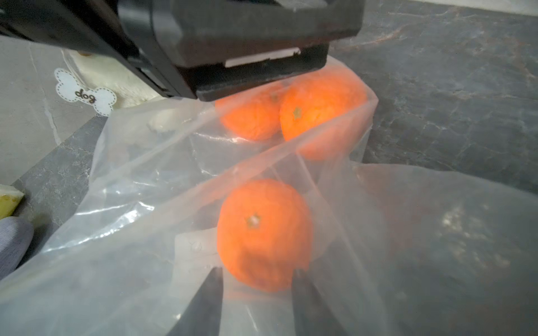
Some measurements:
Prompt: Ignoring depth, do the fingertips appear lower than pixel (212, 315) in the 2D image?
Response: no

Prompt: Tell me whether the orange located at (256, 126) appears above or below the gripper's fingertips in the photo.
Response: above

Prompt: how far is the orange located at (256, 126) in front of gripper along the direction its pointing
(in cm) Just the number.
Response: 9.5

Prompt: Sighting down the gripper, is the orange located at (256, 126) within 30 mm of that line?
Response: no

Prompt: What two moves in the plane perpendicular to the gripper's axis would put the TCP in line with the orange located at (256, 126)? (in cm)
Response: 0.4 left, 4.6 up

